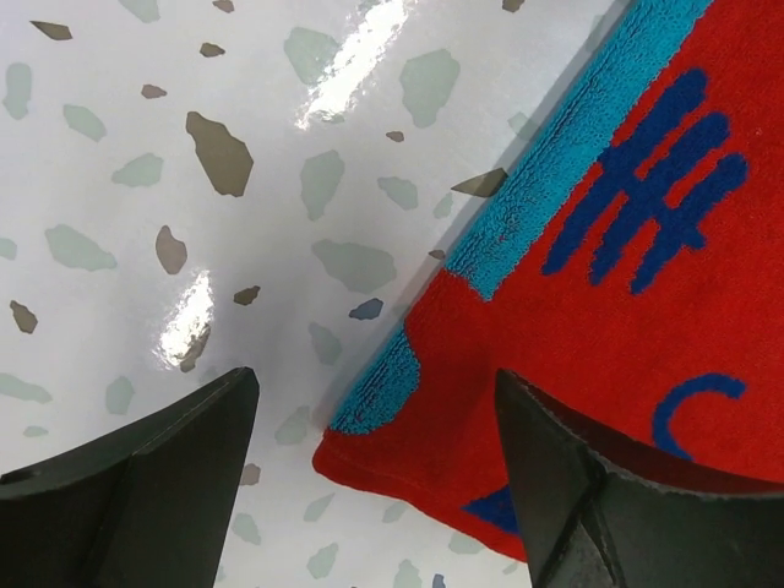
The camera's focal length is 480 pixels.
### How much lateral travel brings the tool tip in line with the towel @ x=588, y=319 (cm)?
7 centimetres to the right

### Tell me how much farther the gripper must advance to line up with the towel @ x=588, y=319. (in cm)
2 centimetres

